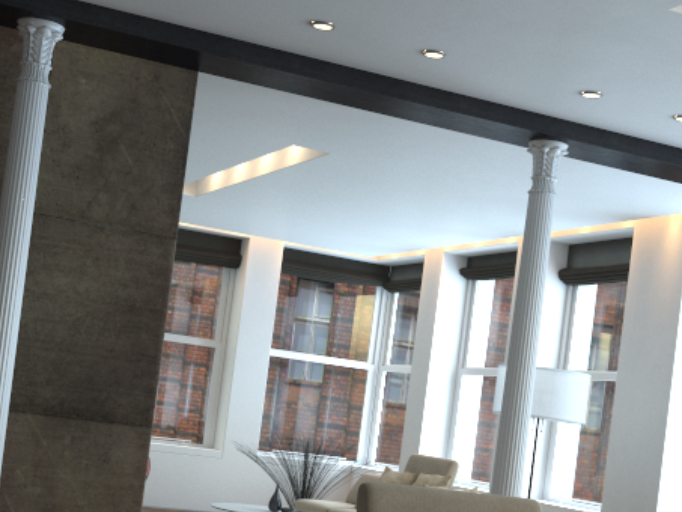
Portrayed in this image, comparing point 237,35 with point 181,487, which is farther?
point 181,487

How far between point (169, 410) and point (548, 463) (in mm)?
4461

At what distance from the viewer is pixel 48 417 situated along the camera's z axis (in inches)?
266

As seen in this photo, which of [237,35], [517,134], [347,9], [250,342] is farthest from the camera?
[250,342]

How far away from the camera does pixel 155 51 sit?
6877mm

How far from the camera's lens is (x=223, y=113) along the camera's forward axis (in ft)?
28.1

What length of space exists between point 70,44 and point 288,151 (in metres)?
3.40

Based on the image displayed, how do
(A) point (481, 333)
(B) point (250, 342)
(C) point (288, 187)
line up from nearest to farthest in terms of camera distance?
(C) point (288, 187), (A) point (481, 333), (B) point (250, 342)

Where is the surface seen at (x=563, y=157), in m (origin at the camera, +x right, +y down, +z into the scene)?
(1.42, -0.62, 8.60)

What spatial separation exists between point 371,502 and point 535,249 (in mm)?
3091

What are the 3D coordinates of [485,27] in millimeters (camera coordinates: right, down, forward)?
(651, -1022, 6144)

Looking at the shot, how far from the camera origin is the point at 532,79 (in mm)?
6883

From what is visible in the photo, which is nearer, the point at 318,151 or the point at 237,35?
the point at 237,35

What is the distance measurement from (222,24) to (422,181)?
143 inches

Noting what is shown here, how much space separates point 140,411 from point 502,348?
666 centimetres

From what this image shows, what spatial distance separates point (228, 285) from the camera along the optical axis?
14.7 meters

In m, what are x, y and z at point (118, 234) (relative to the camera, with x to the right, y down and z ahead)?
(-1.16, -0.11, 6.97)

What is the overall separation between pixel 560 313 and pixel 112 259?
19.9 feet

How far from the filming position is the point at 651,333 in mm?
10379

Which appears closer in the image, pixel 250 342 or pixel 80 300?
pixel 80 300

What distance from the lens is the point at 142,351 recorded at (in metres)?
6.97

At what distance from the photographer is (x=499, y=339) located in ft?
43.2

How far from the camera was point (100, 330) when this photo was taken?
689 cm
